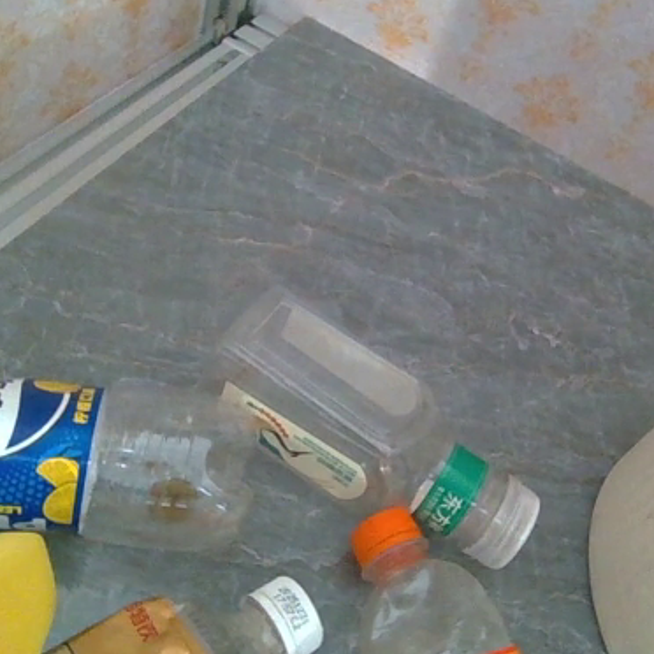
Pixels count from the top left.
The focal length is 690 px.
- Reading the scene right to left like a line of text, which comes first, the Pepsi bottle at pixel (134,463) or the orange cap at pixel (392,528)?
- the orange cap
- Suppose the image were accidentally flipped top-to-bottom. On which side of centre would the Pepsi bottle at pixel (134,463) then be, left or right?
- left
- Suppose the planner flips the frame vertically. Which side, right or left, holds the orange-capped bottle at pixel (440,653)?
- right
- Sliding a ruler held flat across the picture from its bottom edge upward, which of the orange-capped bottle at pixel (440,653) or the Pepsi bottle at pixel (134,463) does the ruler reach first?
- the orange-capped bottle
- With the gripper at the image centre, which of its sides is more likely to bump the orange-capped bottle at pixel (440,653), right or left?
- right
